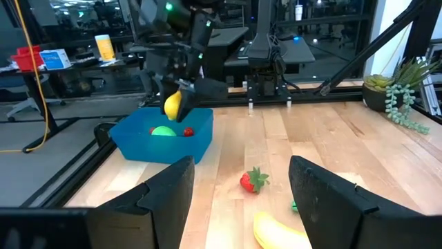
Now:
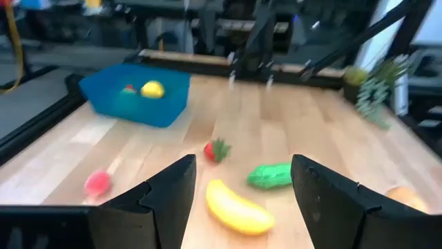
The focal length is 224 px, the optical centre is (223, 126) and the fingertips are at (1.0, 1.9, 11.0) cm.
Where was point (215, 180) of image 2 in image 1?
[260, 213]
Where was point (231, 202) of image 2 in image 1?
[284, 235]
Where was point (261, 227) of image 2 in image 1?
out of view
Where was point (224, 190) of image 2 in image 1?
[271, 222]
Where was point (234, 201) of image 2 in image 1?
[287, 234]
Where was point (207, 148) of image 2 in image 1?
[243, 179]
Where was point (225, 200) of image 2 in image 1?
[274, 232]
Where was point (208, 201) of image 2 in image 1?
[256, 236]
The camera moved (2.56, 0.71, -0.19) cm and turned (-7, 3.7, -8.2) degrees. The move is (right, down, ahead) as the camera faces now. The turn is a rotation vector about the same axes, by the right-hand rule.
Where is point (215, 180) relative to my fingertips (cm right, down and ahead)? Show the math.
Match in image 1: (260, 213)
Lens distortion: small
Without the rotation = (260, 213) rotated by (7, -3.7, 8.2) degrees = (234, 186)
Shift in x = 234 - 215 = 19 px
Pixels from centre = 234 - 223 = 11 px
Depth = (focal length × move right - pixels from centre × move ahead) / shift = (224 × 2.56 - 11 × (-0.19)) / 19 = (573.44 - (-2.09)) / 19 = 575.53 / 19 = 30.3 cm
Right of the camera = (x - centre x) × depth / focal length = (215 - 223) × 30.3 / 224 = -1.1 cm
Down from the camera = (y - centre y) × depth / focal length = (180 - 126) × 30.3 / 224 = 7.3 cm
From the fingertips = (right, down, depth) - fingertips = (-1.1, 7.3, 30.3) - (1.0, 1.9, 11.0) = (-2.1, 5.4, 19.3) cm
Between the fingers? no
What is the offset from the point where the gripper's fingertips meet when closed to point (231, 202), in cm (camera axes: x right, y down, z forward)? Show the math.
Match in image 1: (284, 235)
Lens distortion: small
Without the rotation = (284, 235) rotated by (7, -3.7, 8.2) degrees = (253, 208)
Shift in x = 253 - 231 = 22 px
Pixels from centre = 253 - 223 = 30 px
Depth = (focal length × move right - pixels from centre × move ahead) / shift = (224 × 2.56 - 30 × (-0.19)) / 22 = (573.44 - (-5.7)) / 22 = 579.14 / 22 = 26.3 cm
Right of the camera = (x - centre x) × depth / focal length = (231 - 223) × 26.3 / 224 = 0.9 cm
Down from the camera = (y - centre y) × depth / focal length = (202 - 126) × 26.3 / 224 = 8.9 cm
From the fingertips = (right, down, depth) - fingertips = (0.9, 8.9, 26.3) - (1.0, 1.9, 11.0) = (-0.1, 7.0, 15.3) cm
Between the fingers? no
